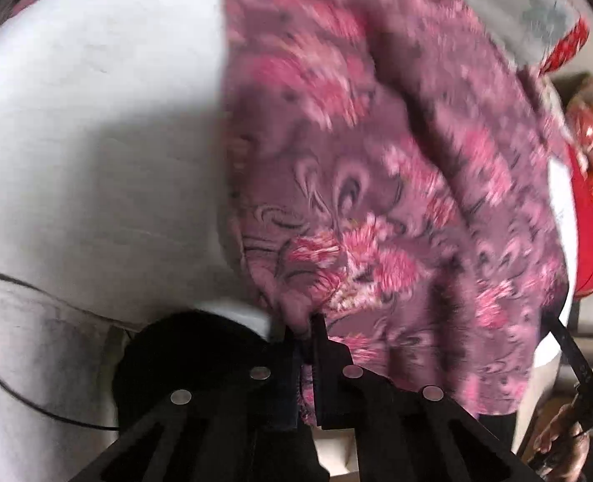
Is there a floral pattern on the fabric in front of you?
Yes, it has pink flowers.
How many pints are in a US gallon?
Eight pints
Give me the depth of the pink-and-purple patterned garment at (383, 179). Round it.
The distance between the lens and the pink-and-purple patterned garment at (383, 179) is 6 inches.
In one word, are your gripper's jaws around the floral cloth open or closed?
Closed
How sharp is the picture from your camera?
It is somewhat soft and grainy, with fine details slightly blurred.
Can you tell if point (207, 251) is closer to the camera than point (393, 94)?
No.
